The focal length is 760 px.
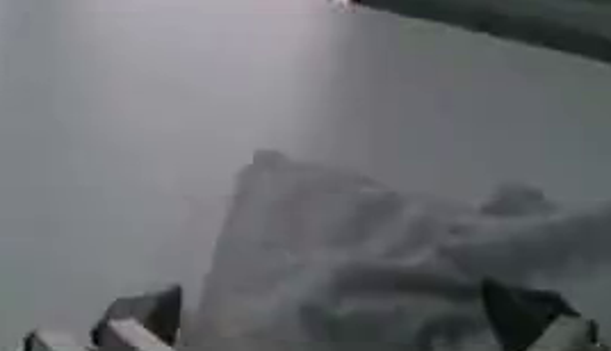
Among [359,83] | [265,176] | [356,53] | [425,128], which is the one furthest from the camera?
[356,53]

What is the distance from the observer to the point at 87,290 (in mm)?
227

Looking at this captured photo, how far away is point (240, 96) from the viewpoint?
0.38m

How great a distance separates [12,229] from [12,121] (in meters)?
0.08

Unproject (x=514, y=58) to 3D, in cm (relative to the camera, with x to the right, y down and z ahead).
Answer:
(15.5, -8.8, 55.8)

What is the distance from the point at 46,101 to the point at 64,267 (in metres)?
0.12

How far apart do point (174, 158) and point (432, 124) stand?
15.5 centimetres

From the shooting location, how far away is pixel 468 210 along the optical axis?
31.0cm

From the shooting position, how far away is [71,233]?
9.83 inches

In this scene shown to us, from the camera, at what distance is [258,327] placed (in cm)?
22.8

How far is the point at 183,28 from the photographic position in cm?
45.0

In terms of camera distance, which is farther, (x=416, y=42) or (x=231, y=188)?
(x=416, y=42)

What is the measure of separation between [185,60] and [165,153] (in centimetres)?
11.1

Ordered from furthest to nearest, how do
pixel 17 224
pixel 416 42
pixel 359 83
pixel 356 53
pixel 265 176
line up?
pixel 416 42
pixel 356 53
pixel 359 83
pixel 265 176
pixel 17 224

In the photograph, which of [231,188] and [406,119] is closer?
[231,188]

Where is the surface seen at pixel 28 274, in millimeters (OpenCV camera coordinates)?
(-83, 30, 227)

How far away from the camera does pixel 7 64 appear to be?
35.1cm

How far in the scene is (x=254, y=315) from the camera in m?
0.23

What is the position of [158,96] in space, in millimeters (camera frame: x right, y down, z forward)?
(-71, -38, 358)

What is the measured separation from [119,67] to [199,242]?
0.499 ft

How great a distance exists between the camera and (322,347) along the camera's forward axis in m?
0.22

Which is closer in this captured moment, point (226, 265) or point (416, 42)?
point (226, 265)

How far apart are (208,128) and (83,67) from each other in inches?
3.10
